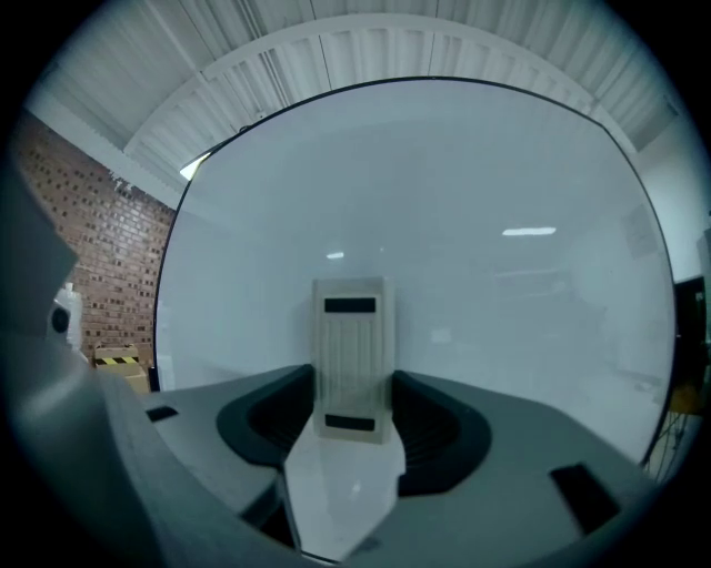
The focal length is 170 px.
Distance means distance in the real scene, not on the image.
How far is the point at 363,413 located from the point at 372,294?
7.4 cm

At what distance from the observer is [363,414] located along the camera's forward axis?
0.087 m

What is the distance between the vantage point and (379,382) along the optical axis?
0.087 meters

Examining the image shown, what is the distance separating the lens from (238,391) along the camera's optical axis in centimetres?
5.1

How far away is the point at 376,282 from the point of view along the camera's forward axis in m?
0.099

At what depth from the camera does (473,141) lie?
147 millimetres

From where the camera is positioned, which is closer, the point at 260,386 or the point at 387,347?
the point at 260,386

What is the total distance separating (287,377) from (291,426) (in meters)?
0.026

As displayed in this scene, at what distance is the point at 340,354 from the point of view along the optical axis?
9.3 centimetres

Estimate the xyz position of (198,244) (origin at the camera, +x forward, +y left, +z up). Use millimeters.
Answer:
(228, 269, 62)

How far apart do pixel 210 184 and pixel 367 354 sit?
1.384ft

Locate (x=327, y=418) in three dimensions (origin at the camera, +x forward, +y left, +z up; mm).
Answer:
(89, 16, -89)

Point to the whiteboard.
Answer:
(477, 221)

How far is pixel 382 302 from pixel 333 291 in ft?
0.097

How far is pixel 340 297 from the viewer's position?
0.322 ft

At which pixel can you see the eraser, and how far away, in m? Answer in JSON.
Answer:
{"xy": [353, 361], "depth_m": 0.091}

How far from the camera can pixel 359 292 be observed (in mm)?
98
